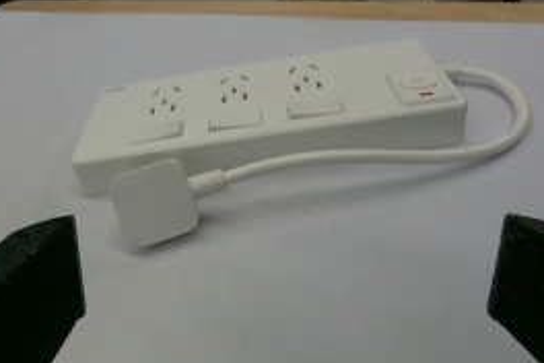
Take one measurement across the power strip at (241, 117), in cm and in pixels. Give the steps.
Actual size ≈ 21.1 cm
Opposite edges: (78, 140), (456, 89)
Apparent size = √((456 - 78)² + (140 - 89)²) = 381 px
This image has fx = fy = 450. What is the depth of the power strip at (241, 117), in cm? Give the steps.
Depth = focal length × actual size / apparent size = 450 × 21.1 / 381 = 24.9 cm
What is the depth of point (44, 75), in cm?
40.1
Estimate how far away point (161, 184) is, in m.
0.206
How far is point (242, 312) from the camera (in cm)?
18.4
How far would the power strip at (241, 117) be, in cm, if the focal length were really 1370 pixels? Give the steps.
Depth = focal length × actual size / apparent size = 1370 × 21.1 / 381 = 75.9 cm
